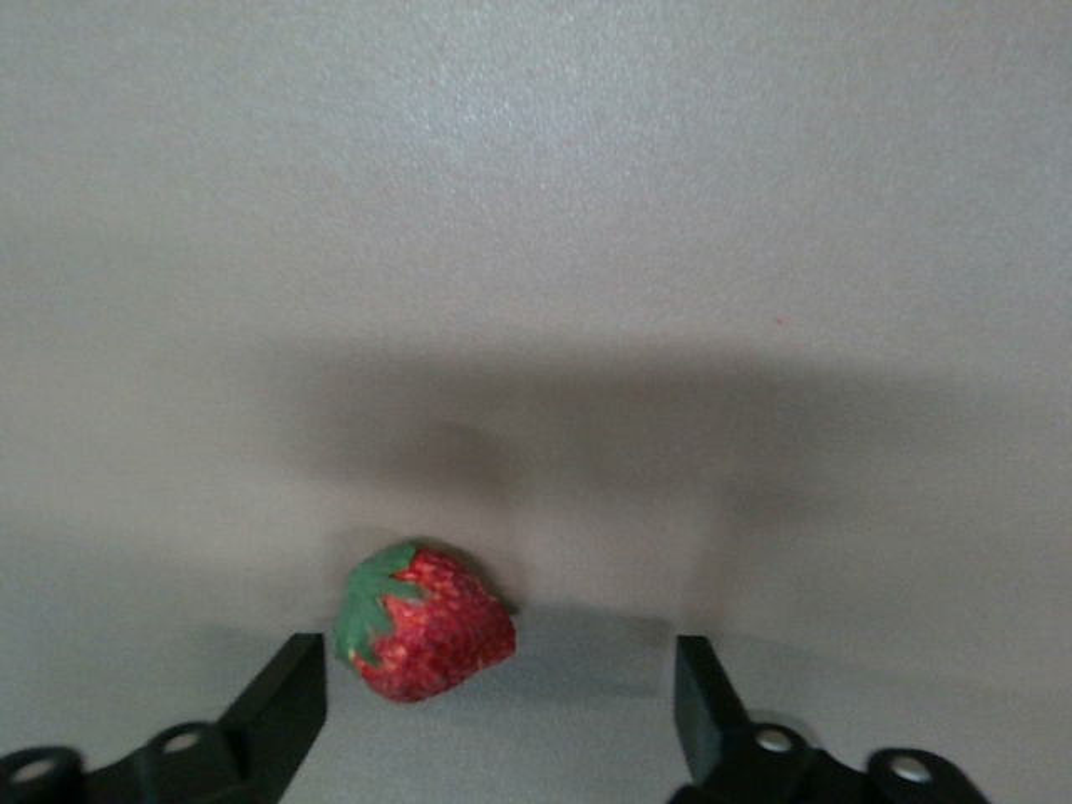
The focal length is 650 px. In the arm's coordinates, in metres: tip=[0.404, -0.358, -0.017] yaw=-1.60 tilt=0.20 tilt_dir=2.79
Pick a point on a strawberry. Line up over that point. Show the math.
Strawberry: at (419, 627)
Going straight down, the gripper lands at: (500, 654)
Gap right in the image ≈ -0.012 m
Gap up in the image ≈ 0.028 m
Image right, in the arm's axes = (cos(yaw), sin(yaw)) = (cos(-1.60), sin(-1.60)) = (-0.029, -1.000)
Image up, in the arm's axes = (-sin(yaw), cos(yaw)) = (1.000, -0.029)
Move = gap right × image right + gap up × image up = -0.012 × (-0.029, -1.000) + 0.028 × (1.000, -0.029) = (0.028, 0.011) m
Target = tip + move = (0.404, -0.358) + (0.028, 0.011) = (0.432, -0.347) m
Distance to move = √(0.028² + 0.011²) = 0.030 m
Lined up to begin with (within 0.02 m)? 0.030 ≥ 0.02, so no
